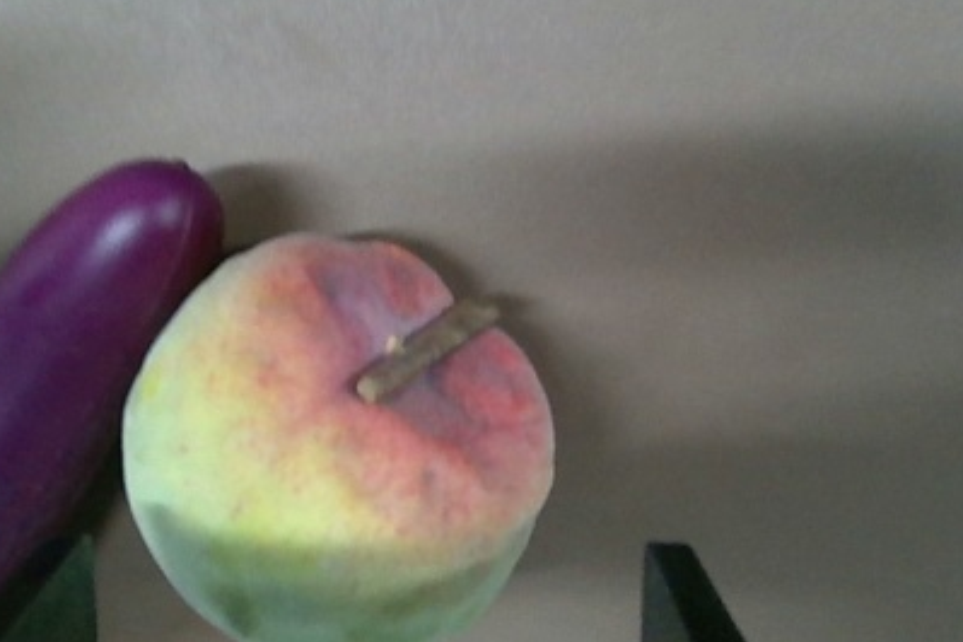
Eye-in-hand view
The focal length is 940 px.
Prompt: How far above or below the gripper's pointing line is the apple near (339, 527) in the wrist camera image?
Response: 1.5cm up.

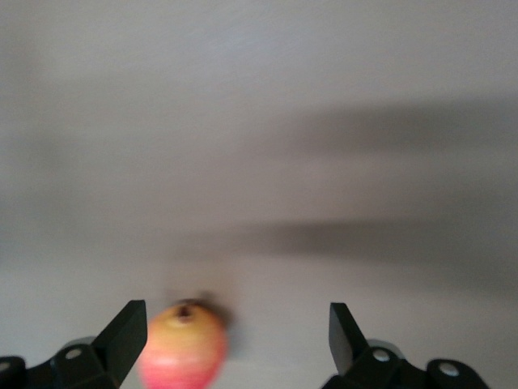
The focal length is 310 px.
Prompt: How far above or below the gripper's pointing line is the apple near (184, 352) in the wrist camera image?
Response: 8.6cm down.

